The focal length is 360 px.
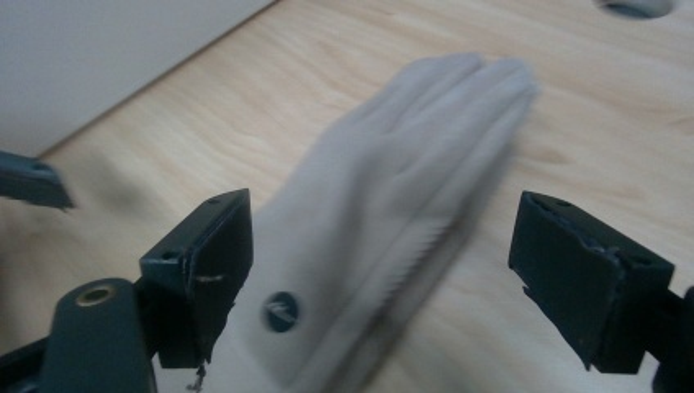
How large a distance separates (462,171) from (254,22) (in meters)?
0.23

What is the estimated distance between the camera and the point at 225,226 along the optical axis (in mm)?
84

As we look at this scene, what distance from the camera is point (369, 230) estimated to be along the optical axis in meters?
0.16

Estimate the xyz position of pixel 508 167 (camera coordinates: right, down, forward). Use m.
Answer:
(0.088, -0.015, 0.194)

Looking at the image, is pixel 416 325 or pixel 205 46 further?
pixel 205 46

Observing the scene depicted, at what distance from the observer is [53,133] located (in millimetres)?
237

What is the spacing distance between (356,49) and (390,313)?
19.3 centimetres

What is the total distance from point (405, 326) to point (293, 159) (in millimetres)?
114

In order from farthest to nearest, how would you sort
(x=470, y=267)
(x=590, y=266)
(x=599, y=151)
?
(x=599, y=151) > (x=470, y=267) > (x=590, y=266)

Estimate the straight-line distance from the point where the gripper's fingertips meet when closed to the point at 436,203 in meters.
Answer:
0.06

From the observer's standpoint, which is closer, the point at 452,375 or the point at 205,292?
the point at 205,292

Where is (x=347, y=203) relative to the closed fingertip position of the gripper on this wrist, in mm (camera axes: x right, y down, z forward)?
(-8, -3, 48)

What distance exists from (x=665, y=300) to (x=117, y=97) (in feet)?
1.01

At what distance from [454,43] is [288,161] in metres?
0.15

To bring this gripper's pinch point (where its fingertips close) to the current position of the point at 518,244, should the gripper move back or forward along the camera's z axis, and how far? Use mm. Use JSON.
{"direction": "back", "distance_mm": 19}

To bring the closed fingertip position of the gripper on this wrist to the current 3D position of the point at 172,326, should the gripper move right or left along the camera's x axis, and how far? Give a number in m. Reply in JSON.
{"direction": "left", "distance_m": 0.044}

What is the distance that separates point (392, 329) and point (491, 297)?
47 mm

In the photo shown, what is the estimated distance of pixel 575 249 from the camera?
7.3cm

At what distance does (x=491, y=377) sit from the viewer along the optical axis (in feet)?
0.47

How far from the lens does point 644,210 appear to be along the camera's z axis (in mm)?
171

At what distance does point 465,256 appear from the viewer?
17.0 cm

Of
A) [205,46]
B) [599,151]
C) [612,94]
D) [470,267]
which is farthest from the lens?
[205,46]

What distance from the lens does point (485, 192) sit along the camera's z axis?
0.604 feet

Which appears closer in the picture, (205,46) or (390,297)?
(390,297)

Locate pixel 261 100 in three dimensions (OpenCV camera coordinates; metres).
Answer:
(-0.059, -0.066, 0.245)

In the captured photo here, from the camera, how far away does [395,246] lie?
0.16 m

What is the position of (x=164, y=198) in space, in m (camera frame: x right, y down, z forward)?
(-0.107, 0.002, 0.209)
